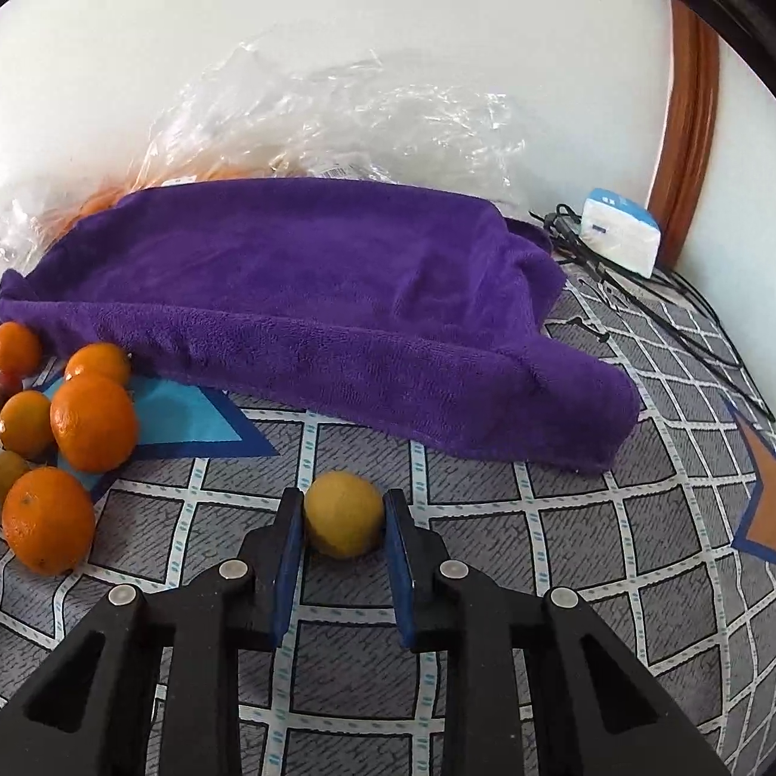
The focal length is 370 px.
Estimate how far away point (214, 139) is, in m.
0.315
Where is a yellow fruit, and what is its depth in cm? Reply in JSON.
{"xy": [342, 513], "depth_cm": 10.0}
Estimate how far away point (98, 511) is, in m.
0.120
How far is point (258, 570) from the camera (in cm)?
7.6
